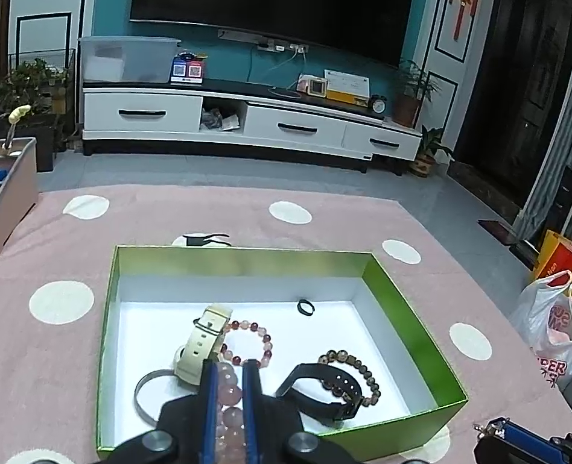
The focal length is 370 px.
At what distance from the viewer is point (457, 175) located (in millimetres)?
2871

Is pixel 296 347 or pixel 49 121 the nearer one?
pixel 296 347

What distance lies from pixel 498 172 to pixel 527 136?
430 mm

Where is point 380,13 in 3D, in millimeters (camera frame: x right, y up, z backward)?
(649, 1401, -2029)

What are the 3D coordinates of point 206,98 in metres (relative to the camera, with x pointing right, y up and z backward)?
(-0.397, 0.712, -1.838)

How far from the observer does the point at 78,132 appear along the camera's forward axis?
5.552 ft

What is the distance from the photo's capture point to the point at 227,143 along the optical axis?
194.3cm

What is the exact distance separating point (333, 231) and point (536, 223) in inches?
82.62

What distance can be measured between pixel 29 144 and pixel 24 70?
1.529 metres

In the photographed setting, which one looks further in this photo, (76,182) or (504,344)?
(76,182)

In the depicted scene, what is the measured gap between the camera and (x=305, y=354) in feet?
1.168

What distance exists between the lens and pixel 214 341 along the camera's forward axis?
0.875ft

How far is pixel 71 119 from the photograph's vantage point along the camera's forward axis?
1681mm

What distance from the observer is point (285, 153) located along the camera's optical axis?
213.2 centimetres

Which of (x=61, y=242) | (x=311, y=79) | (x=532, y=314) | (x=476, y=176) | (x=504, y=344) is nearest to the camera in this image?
(x=61, y=242)

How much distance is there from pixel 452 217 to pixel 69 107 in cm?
226.1

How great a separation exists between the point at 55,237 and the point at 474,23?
303.0 cm

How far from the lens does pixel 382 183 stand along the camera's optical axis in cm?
227.1

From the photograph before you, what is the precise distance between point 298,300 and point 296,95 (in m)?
1.792

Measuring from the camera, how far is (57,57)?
5.213 ft

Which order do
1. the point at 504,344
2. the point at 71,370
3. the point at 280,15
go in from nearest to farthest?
1. the point at 71,370
2. the point at 504,344
3. the point at 280,15

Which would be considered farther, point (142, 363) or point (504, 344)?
point (504, 344)

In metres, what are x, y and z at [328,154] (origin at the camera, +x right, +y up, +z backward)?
(0.264, 0.471, -2.218)
